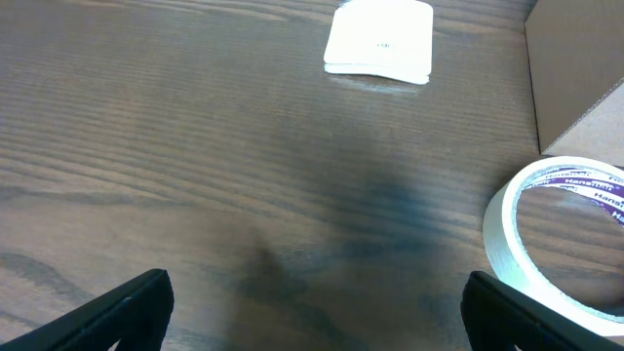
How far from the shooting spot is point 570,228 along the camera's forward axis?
0.181 metres

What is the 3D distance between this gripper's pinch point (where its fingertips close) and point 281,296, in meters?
0.082

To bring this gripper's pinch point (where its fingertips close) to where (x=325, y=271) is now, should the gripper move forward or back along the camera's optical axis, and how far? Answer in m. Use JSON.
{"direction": "forward", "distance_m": 0.080}

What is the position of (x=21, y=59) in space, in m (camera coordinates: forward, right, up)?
(0.264, -0.246, 0.097)

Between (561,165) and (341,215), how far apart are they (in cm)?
12.4

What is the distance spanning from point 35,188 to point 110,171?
0.048m

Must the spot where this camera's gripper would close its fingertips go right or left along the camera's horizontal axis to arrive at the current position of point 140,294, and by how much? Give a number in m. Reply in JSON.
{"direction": "left", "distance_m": 0.044}

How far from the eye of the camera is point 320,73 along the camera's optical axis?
24.4 centimetres

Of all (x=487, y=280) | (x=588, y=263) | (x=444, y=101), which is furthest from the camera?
(x=444, y=101)

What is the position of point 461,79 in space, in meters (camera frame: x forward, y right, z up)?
(0.237, 0.111, 0.073)

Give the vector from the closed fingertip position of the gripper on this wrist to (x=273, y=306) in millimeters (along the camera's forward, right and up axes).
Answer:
(72, -21, -35)

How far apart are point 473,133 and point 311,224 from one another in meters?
0.127

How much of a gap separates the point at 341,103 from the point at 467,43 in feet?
0.398

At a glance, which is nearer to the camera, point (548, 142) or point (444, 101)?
point (548, 142)

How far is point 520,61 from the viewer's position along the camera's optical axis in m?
0.244

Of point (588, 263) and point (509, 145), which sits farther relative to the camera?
point (509, 145)

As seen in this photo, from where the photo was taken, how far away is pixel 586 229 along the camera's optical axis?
7.08 inches

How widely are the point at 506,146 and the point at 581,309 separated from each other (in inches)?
4.15

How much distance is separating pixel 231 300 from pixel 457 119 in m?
0.186

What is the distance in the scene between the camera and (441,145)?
0.210 metres

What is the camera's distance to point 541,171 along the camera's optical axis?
0.559 feet

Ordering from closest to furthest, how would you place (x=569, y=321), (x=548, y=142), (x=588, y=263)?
(x=569, y=321)
(x=588, y=263)
(x=548, y=142)

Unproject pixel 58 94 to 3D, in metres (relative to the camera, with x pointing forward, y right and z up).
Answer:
(0.244, -0.199, 0.064)

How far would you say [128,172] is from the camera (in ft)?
0.685

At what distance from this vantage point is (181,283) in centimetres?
17.4

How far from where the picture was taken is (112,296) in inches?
2.90
